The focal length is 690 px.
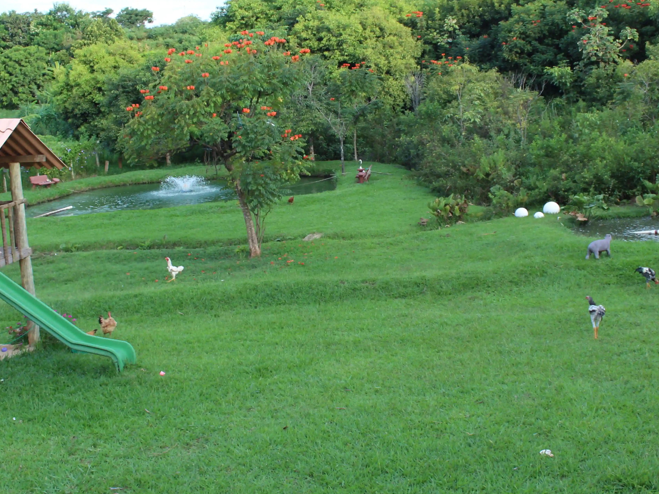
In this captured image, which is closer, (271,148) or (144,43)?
(271,148)

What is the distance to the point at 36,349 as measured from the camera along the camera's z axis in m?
8.39

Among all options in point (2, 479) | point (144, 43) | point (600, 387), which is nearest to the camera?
point (2, 479)

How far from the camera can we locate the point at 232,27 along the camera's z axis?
115ft

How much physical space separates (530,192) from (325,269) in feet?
22.3

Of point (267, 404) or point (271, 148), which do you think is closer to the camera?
point (267, 404)

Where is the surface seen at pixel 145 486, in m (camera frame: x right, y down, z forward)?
(-1.35, 1.76, 5.15)

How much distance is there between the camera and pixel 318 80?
1073 inches

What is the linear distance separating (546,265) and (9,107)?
41.1m

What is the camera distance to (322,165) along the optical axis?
2906cm

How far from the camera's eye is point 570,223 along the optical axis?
14057 mm

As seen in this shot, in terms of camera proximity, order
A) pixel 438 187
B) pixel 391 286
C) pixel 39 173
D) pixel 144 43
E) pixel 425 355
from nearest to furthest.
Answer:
pixel 425 355 < pixel 391 286 < pixel 438 187 < pixel 39 173 < pixel 144 43

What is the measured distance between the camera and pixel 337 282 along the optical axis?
35.7 ft

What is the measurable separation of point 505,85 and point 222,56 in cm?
1363

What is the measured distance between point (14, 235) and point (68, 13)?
47.2 metres

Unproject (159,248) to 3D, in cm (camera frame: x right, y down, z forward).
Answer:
(-380, 3, 1544)

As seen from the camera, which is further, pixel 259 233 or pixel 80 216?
pixel 80 216

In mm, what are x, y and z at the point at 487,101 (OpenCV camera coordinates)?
(5147, -4753, 22059)

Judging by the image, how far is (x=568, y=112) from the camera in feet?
73.9

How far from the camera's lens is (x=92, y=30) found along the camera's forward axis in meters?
40.5

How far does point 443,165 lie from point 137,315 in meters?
11.5

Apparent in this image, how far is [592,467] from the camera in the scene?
199 inches

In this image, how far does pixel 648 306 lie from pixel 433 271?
10.9 feet
